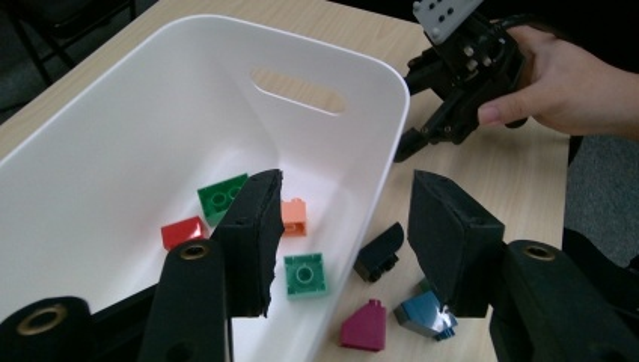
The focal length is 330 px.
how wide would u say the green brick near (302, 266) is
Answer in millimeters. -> About 30 mm.
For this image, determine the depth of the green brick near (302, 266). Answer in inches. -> About 10.2 in.
